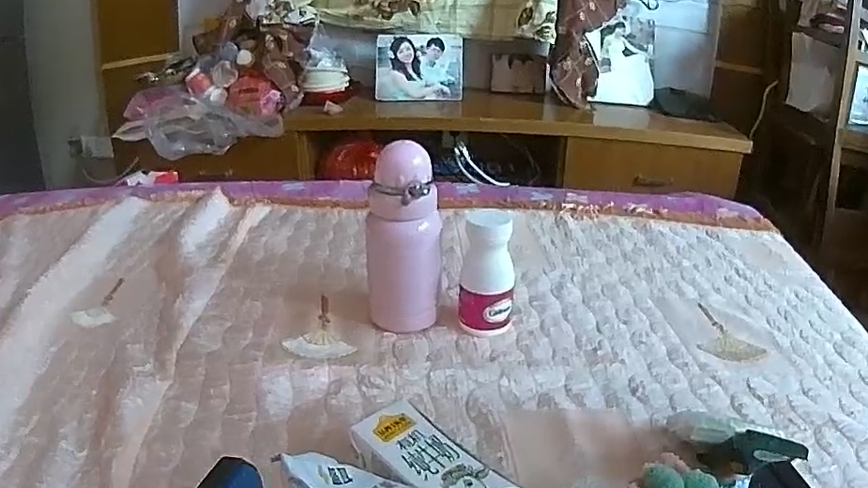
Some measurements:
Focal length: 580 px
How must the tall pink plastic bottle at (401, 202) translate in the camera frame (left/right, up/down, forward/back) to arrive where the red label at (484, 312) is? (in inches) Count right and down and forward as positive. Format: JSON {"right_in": 2.6, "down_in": 3.5, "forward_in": 2.2}
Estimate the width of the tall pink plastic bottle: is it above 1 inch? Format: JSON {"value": true}
